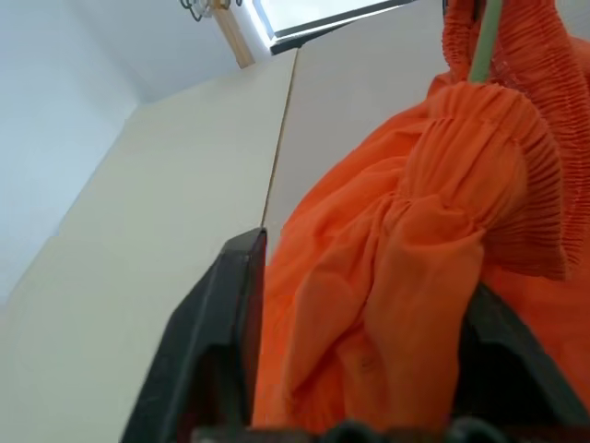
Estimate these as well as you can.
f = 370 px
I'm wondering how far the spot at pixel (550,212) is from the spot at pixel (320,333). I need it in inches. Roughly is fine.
About 2 in.
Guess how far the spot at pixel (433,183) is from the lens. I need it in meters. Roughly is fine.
About 0.07 m.
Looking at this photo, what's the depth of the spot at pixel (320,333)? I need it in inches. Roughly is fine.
About 3 in.
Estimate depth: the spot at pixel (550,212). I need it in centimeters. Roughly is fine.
About 8 cm.
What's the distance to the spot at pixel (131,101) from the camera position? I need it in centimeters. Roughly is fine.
About 78 cm.
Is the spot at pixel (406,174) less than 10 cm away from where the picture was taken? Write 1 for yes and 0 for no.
1
